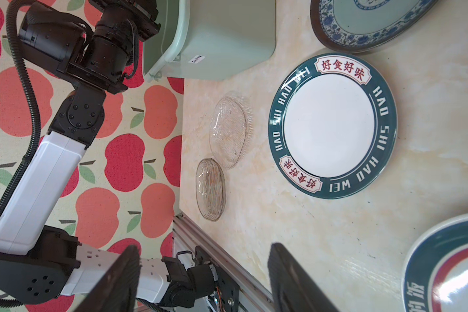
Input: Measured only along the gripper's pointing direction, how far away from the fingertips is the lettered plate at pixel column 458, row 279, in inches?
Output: Around 2.1 in to go.
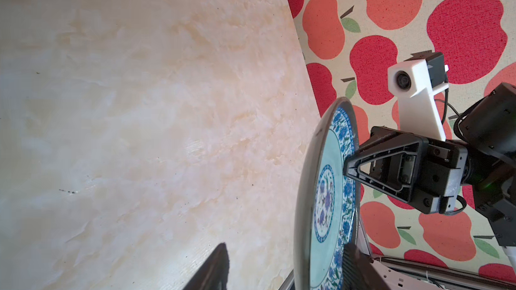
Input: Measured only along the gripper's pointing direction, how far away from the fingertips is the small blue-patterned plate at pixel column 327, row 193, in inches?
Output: Around 3.0 in to go.
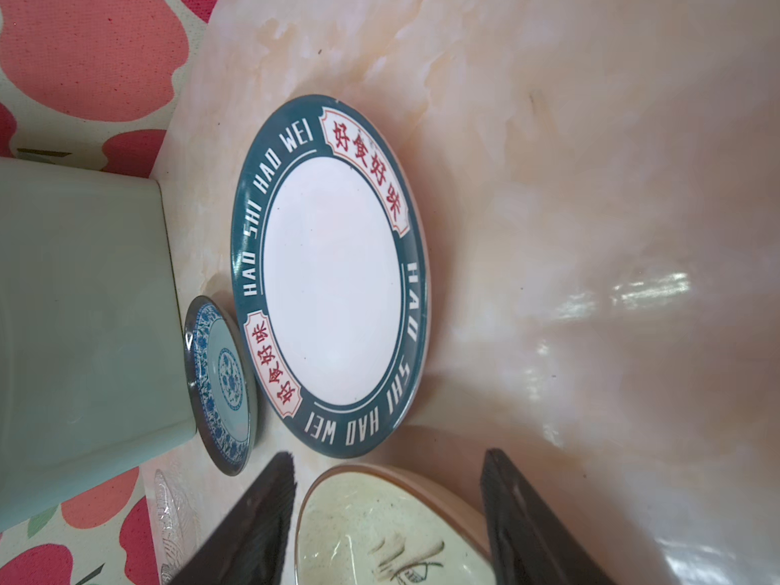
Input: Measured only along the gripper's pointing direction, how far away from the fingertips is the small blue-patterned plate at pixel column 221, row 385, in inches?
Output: Around 7.5 in to go.
